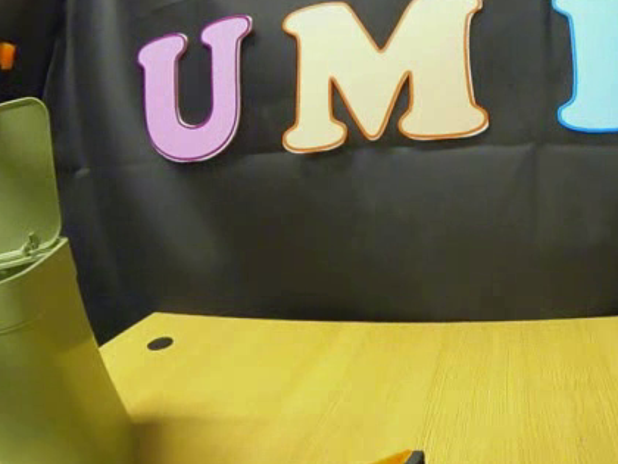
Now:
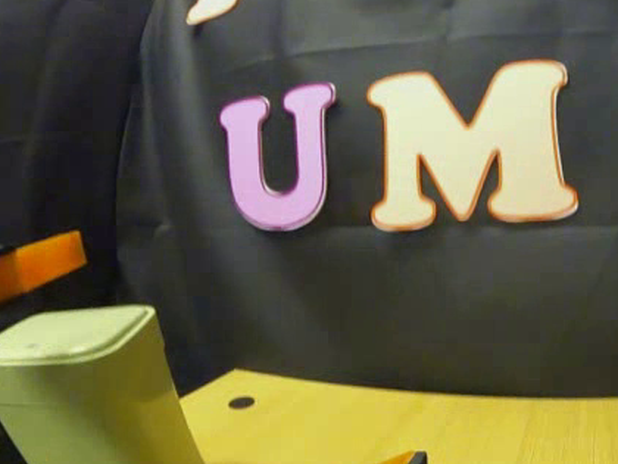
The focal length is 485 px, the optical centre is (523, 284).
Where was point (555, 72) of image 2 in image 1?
out of view
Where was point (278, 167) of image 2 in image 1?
[193, 99]
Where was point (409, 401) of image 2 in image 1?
[324, 331]
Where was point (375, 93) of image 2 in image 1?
[291, 22]
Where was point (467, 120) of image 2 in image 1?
[380, 44]
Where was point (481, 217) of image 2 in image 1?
[392, 137]
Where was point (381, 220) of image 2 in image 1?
[292, 143]
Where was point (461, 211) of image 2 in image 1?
[371, 131]
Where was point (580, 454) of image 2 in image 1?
[491, 371]
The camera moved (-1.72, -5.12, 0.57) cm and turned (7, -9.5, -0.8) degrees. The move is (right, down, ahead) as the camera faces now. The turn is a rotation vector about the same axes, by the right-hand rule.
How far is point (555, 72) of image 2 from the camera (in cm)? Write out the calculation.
Same point in image 1: out of view, so can't triangulate
Depth by eye: about 72.9 cm
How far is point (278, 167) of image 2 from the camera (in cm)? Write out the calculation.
Same point in image 1: (193, 99)
Lens distortion: too large to triangulate
Depth by eye: about 80.8 cm
